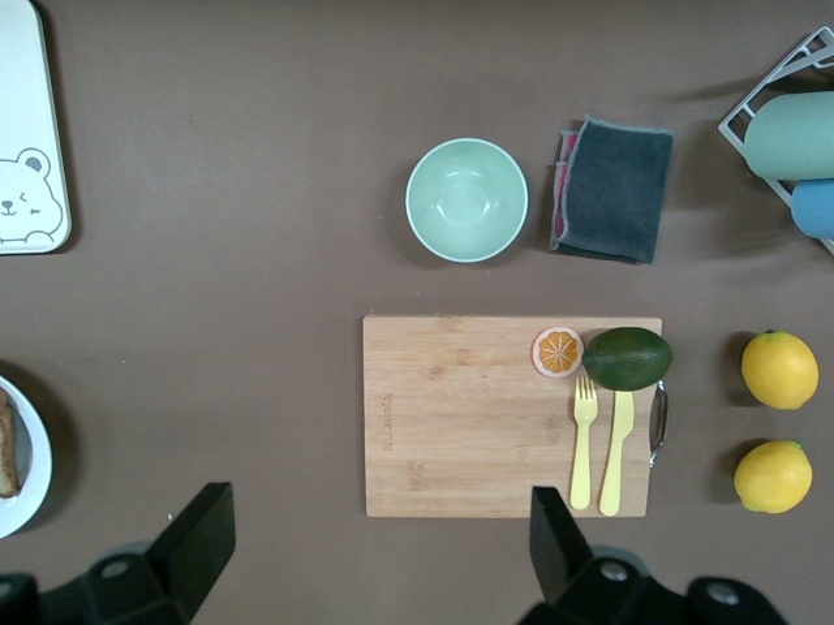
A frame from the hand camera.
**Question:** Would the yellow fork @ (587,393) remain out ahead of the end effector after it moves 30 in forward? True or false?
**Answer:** False

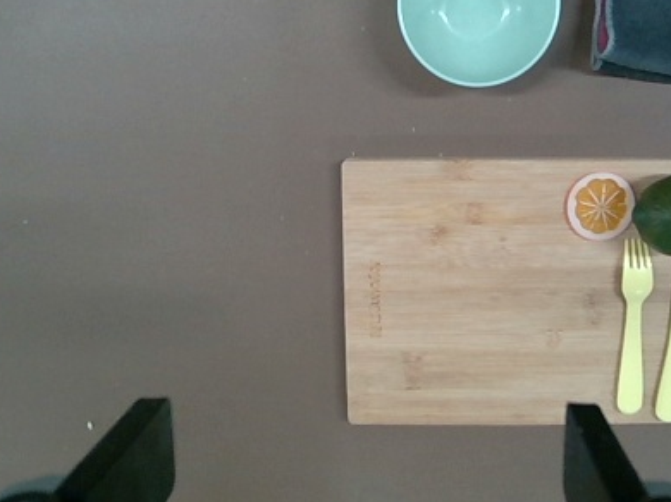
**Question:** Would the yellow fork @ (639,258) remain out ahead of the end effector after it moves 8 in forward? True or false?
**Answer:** True

